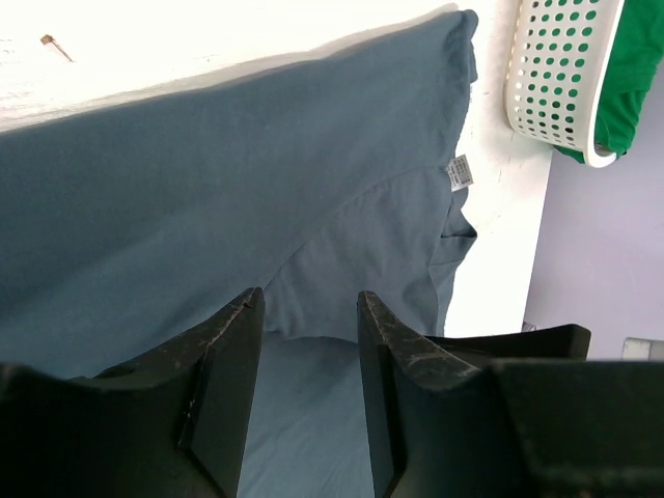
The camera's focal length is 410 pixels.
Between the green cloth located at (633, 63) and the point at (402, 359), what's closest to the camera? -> the point at (402, 359)
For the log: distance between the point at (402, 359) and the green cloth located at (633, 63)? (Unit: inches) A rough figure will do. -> approx. 22 in
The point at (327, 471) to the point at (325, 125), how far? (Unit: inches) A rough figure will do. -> approx. 11 in
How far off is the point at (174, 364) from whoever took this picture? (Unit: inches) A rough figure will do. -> approx. 3 in
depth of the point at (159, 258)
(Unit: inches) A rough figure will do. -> approx. 7 in
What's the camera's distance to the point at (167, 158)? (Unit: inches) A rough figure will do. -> approx. 7 in
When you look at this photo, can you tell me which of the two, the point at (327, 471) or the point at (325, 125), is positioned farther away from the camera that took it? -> the point at (327, 471)
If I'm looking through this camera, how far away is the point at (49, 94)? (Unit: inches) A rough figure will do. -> approx. 5 in
